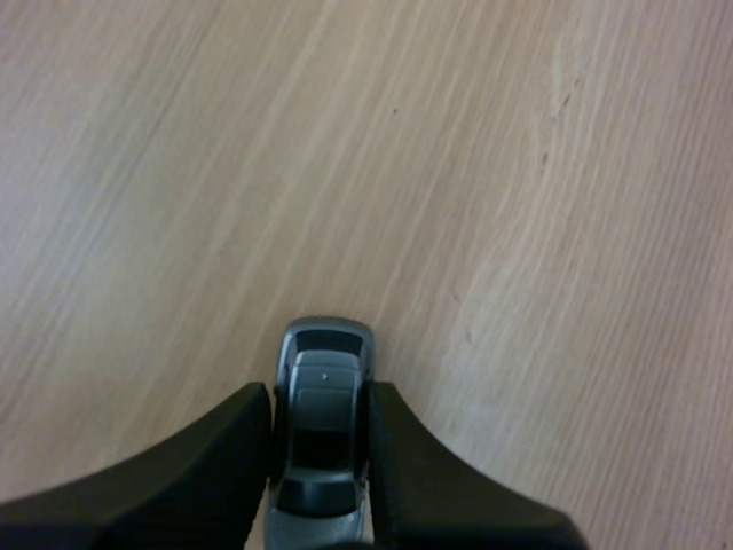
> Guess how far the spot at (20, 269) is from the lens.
Approx. 11.1 centimeters.
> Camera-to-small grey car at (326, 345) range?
Approx. 10.7 centimeters.
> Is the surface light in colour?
Yes, it's light brown.
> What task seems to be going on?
Gripping or placing a toy car
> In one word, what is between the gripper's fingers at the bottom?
Car
